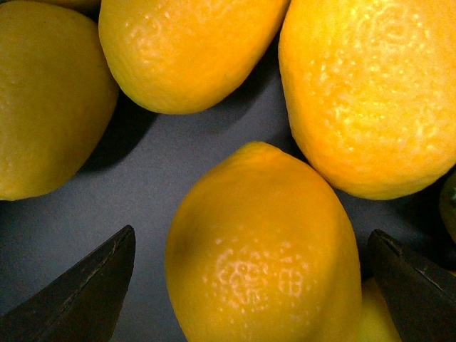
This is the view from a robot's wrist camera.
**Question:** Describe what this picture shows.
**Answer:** Several yellow-orange, lemon-like fruits lie on a dark surface, with the dark tips of a gripper reaching in from the lower corners.

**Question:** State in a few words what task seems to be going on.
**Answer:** Picking up a fruit

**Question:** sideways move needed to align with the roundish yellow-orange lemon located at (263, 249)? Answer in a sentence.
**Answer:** The side offset from the fingertips to the roundish yellow-orange lemon located at (263, 249) works out to 1 millimetre right.

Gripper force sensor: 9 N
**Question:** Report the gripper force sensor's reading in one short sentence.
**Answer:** The gripper force sensor reads 9 N.

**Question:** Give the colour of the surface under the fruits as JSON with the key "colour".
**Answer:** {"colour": "dark grey"}

